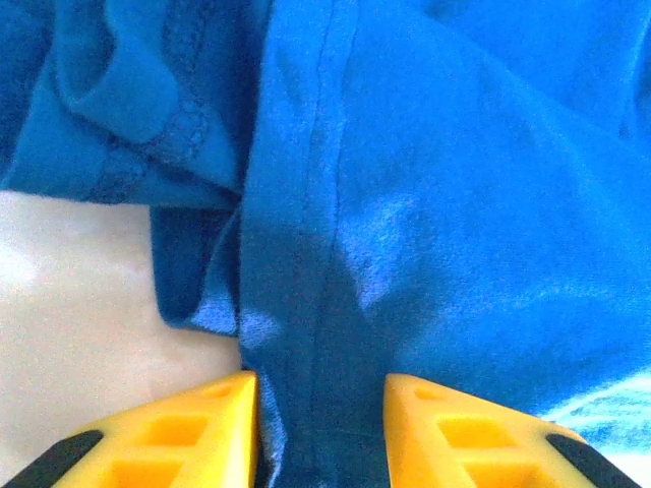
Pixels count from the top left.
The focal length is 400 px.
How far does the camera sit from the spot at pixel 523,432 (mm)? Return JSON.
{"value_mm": 65}
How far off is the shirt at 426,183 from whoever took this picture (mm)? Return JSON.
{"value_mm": 89}
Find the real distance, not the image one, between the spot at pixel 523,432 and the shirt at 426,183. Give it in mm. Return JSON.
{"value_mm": 51}
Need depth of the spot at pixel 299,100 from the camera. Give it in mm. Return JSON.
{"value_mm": 79}
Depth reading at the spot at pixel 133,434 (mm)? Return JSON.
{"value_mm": 65}
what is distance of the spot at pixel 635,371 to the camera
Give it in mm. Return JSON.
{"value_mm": 93}
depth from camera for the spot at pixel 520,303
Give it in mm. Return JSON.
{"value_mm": 91}
